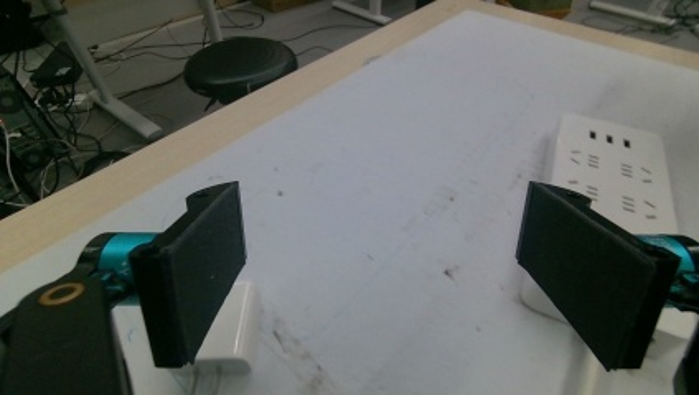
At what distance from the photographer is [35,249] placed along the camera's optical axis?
276 mm

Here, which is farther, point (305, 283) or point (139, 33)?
point (139, 33)

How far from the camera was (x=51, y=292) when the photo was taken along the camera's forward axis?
0.063 metres

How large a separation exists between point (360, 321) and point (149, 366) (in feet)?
0.428

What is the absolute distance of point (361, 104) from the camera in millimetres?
417

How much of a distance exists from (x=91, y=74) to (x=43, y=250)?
1.620 metres

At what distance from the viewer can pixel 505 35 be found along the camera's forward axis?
22.19 inches

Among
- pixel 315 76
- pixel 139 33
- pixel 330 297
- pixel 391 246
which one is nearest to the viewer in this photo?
pixel 330 297

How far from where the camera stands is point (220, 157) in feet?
1.144

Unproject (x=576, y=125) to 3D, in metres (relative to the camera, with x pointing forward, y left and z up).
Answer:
(0.340, -0.216, 0.069)

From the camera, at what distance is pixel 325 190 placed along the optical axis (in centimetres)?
31.9

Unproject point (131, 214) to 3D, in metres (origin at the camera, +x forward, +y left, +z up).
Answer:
(0.296, 0.182, -0.014)

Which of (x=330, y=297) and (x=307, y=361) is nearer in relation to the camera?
(x=307, y=361)

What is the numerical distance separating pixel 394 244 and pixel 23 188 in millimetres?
1321

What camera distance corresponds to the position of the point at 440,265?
26.5 centimetres

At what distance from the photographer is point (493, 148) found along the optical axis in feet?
1.189

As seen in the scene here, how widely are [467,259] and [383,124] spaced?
18.2cm
